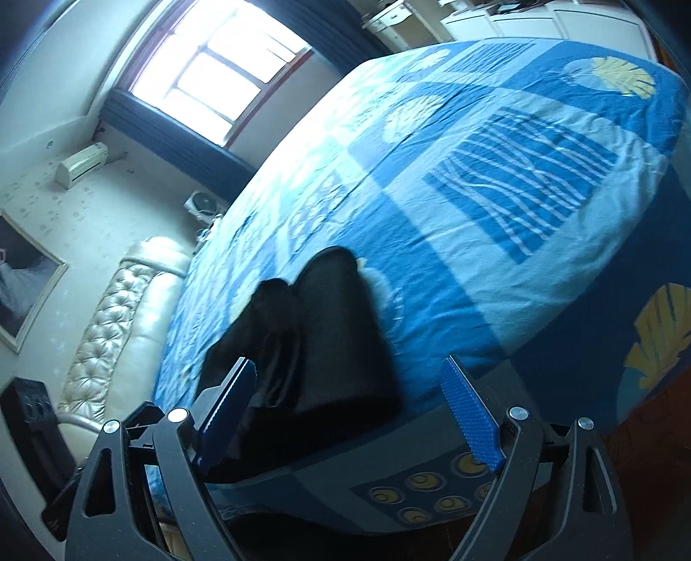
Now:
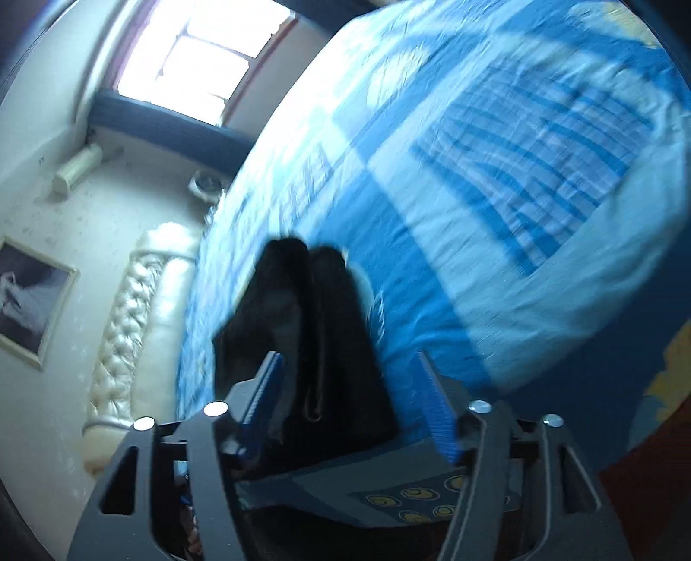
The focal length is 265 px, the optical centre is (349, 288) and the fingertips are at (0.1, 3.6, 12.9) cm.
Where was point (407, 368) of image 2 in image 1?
[423, 342]
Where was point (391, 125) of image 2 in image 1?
[408, 159]
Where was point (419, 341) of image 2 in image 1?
[435, 319]
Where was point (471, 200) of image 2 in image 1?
[476, 214]
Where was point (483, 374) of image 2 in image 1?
[491, 337]
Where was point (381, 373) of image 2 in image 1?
[396, 351]
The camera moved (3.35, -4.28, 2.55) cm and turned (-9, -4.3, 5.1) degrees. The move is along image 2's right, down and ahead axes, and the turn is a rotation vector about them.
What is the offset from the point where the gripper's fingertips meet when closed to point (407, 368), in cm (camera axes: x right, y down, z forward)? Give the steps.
Same point in image 1: (423, 342)
Lens distortion: small
With the camera's turn undone = (423, 342) rotated by (9, 4.3, -5.1) degrees = (446, 293)
Shift in y = 293 - 368 = -75 px
Pixels from centre = 293 - 288 = 5 px
Depth = (focal length * move down - pixels from centre * move ahead) / shift = (265 * (-4.28) - 5 * 2.55) / (-75) = (-1134.2 - 12.75) / (-75) = -1146.95 / (-75) = 15.3 cm
Right of the camera ~ 3.5 cm
Down from the camera ~ 4.9 cm
From the fingertips = (right, down, depth) - fingertips = (3.5, 4.9, 15.3) - (0.1, 3.6, 12.9) = (3.4, 1.3, 2.4) cm
Would the fingertips close on that exact spot? no
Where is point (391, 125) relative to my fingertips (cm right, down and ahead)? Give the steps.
Same point in image 1: (408, 159)
Lens distortion: too large to triangulate
Depth ~ 24.2 cm
Right of the camera ~ 4.6 cm
Down from the camera ~ -17.5 cm
From the fingertips = (right, down, depth) - fingertips = (4.6, -17.5, 24.2) - (0.1, 3.6, 12.9) = (4.5, -21.1, 11.3) cm
Would the fingertips close on that exact spot? no
